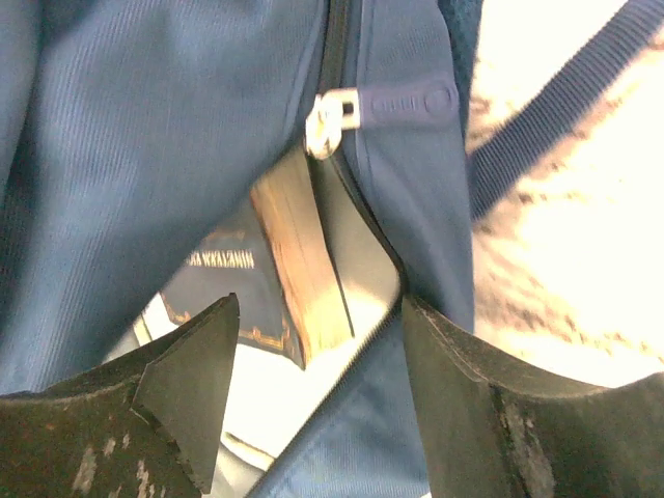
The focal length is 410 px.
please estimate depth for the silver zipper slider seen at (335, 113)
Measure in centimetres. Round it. 13 centimetres or so.
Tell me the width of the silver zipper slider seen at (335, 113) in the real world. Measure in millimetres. 19 millimetres or so.
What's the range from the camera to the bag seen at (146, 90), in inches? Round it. Estimated at 5 inches.
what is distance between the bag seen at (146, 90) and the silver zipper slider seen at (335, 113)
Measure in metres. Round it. Around 0.06 metres.
